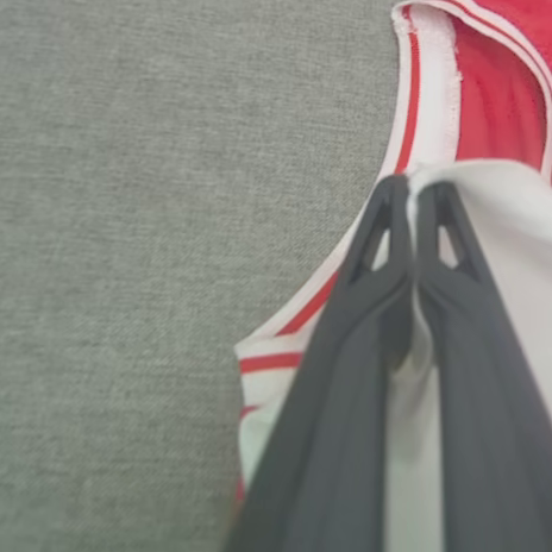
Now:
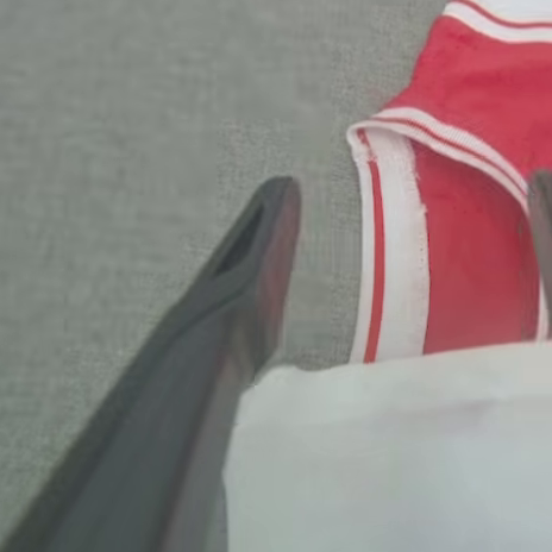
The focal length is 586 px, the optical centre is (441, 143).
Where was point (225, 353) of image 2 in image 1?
on the gripper
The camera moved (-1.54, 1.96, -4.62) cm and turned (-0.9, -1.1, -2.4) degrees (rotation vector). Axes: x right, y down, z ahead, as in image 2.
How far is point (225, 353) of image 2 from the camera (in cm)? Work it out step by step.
Match in image 1: it moves with the camera, so can't triangulate
Depth ≈ 7.2 cm
